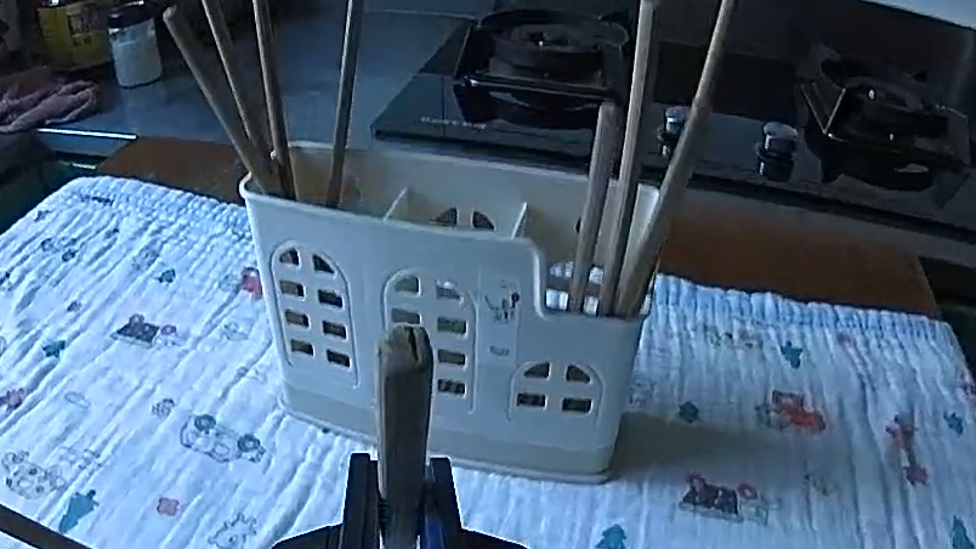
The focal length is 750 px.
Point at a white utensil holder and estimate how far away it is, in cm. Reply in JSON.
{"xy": [454, 247], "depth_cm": 31.6}
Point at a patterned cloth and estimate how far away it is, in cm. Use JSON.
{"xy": [805, 498], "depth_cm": 35.4}
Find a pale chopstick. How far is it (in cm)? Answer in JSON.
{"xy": [684, 159], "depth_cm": 29.7}
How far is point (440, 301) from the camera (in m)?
0.34
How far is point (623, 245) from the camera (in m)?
0.30
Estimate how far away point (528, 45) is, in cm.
85.3
